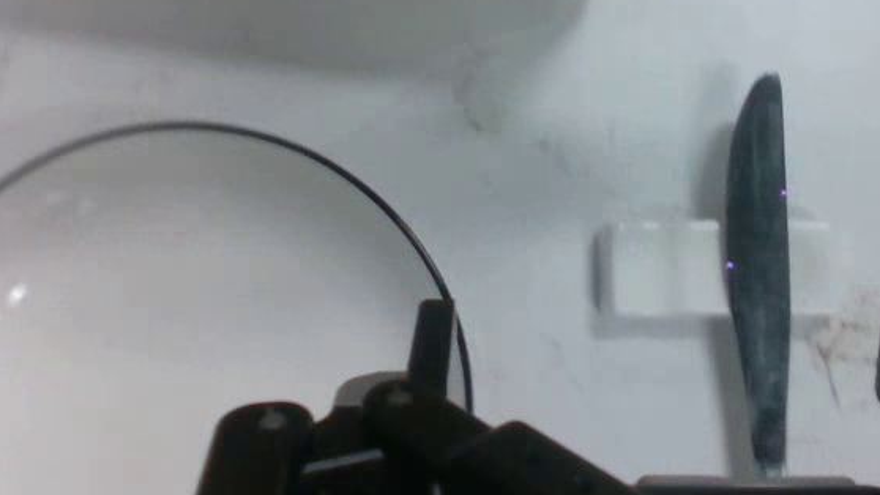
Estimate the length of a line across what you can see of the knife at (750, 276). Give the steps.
Actual size: about 1.7 cm
Edges: (727, 277), (789, 275)
Size in the image = sqrt((789 - 727)^2 + (277 - 275)^2) = 62 px
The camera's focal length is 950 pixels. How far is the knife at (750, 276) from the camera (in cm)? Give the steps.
Depth = focal length * actual size / size in the image = 950 * 1.7 / 62 = 26.0 cm
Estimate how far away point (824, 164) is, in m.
0.31
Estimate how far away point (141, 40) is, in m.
0.32
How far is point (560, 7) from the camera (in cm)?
32.4
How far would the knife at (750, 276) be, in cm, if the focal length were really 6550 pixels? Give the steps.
Depth = focal length * actual size / size in the image = 6550 * 1.7 / 62 = 179.6 cm
